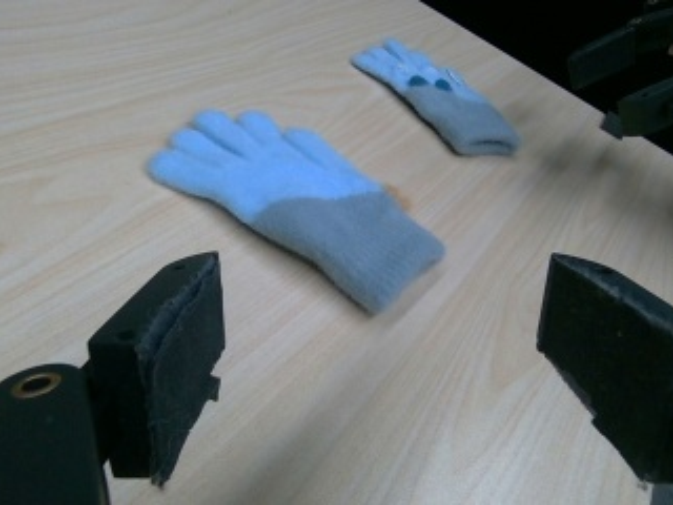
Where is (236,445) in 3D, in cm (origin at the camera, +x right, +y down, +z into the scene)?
(-3.1, 5.9, 14.0)

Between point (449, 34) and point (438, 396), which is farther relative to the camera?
point (449, 34)

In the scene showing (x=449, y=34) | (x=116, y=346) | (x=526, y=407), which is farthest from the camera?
(x=449, y=34)

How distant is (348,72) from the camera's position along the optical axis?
32.0 centimetres

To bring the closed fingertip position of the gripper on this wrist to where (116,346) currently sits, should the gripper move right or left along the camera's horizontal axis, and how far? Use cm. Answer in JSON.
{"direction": "left", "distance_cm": 4.2}

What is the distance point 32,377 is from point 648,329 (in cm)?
9.1

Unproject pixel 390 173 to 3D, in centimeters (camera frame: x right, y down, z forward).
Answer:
(3.0, -4.4, 25.7)

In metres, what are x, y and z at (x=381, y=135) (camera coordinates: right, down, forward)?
(0.028, -0.072, 0.281)

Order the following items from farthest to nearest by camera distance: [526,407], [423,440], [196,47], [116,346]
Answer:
[196,47], [526,407], [423,440], [116,346]

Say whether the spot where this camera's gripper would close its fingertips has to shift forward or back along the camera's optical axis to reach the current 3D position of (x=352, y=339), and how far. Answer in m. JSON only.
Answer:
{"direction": "forward", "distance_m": 0.064}

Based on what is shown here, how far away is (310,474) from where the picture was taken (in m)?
0.14

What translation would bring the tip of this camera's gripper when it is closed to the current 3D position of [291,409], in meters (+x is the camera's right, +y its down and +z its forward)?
(-0.026, 0.045, 0.039)

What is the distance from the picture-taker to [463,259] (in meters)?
0.23

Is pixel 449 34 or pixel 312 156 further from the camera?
pixel 449 34

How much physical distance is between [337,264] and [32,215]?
0.12 meters

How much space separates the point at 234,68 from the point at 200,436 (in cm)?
22.0

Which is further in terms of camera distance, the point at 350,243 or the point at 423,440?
the point at 350,243

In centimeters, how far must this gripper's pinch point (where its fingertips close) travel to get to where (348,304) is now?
7.7

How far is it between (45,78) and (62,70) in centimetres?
1.1

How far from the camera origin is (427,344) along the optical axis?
0.613 ft

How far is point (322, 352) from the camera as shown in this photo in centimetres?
17.0

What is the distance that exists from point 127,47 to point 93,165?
0.339 ft

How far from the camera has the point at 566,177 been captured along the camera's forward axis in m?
0.32

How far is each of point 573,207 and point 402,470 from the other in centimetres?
21.9

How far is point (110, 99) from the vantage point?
0.745 feet

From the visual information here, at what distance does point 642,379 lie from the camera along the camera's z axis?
0.233ft

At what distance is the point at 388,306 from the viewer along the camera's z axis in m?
0.18
